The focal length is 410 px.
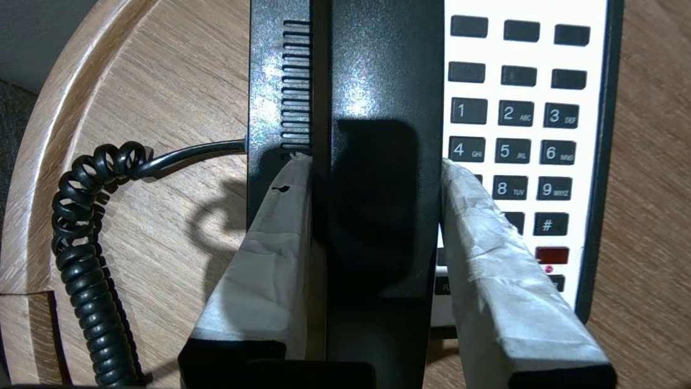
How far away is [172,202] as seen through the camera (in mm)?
192

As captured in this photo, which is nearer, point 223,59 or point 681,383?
point 223,59

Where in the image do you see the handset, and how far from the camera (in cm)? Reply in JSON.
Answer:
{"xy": [376, 85], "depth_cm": 9.2}

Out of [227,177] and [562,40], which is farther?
[227,177]

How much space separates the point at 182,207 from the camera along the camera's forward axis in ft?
0.634

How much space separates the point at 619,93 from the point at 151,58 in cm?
24.8

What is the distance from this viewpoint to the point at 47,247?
18.0cm

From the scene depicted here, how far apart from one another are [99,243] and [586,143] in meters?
0.218

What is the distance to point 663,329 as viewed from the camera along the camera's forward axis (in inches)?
9.40

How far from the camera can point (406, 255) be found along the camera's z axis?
9.8cm

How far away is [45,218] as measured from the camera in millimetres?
179

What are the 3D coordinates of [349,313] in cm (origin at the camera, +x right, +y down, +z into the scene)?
(0.1, 2.8, 9.8)

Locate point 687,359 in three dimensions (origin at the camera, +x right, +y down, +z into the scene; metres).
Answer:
(0.200, 0.097, 0.241)

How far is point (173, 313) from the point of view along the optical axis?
19.3 centimetres

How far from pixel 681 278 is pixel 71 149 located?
33.5 cm

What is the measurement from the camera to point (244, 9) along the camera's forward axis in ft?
0.636

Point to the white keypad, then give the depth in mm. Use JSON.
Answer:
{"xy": [520, 117], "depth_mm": 164}

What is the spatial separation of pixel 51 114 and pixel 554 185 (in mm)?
224

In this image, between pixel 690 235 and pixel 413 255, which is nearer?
pixel 413 255
